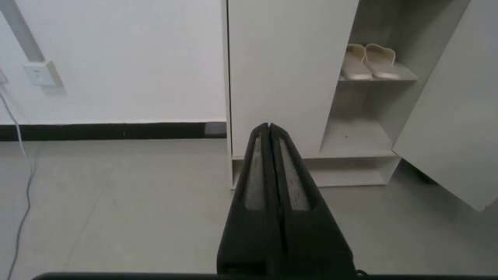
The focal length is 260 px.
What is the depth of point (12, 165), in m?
0.735
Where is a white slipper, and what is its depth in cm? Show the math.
Location: (381, 55)
Edge pixels: (365, 60), (394, 62)
Size in the image = √((394 − 365)² + (62 − 60)²) = 29 px
Actual size ≈ 6.4 cm
Depth = focal length × actual size / size in the image = 260 × 6.4 / 29 = 57.4 cm
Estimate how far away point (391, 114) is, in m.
0.649
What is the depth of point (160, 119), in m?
0.776
